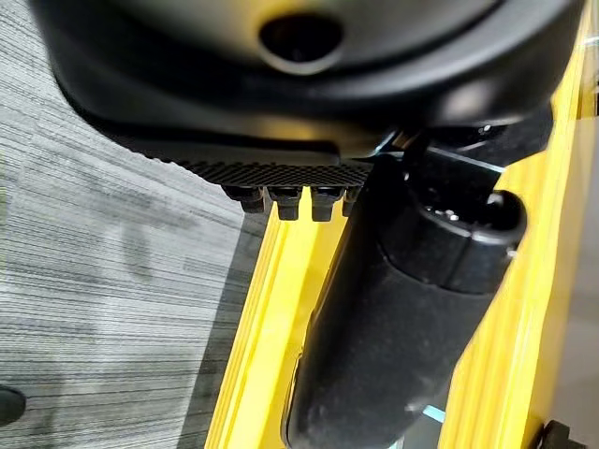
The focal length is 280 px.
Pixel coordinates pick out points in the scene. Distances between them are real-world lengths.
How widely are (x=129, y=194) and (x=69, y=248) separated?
12.8 centimetres

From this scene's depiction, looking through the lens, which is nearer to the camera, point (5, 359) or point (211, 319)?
point (5, 359)

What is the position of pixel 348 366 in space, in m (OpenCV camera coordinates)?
(0.009, 0.033, 0.072)

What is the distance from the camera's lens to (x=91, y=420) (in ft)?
1.665

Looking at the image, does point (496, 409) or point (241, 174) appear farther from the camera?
point (496, 409)

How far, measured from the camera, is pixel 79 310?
1.587 feet

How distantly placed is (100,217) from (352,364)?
22.39 inches

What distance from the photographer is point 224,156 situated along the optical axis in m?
0.061

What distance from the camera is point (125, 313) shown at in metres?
0.529

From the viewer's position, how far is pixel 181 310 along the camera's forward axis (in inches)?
23.31

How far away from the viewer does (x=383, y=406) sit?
75 mm

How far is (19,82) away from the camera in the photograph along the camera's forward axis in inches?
16.41

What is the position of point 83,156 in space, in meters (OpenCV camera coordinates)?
(-0.382, -0.131, 0.473)

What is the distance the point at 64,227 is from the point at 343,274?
1.873 ft

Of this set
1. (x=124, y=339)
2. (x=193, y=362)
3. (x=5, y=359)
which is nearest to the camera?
(x=5, y=359)

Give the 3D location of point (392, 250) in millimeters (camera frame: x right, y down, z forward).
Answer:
(16, 3, 58)

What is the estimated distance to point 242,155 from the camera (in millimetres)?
61

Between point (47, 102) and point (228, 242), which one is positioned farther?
point (228, 242)

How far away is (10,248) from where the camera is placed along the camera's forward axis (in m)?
0.422

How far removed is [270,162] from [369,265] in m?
0.033

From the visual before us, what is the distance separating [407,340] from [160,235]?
22.92 inches

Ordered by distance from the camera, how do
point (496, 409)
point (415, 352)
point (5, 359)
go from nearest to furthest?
point (415, 352), point (496, 409), point (5, 359)

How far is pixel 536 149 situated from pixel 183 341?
676mm
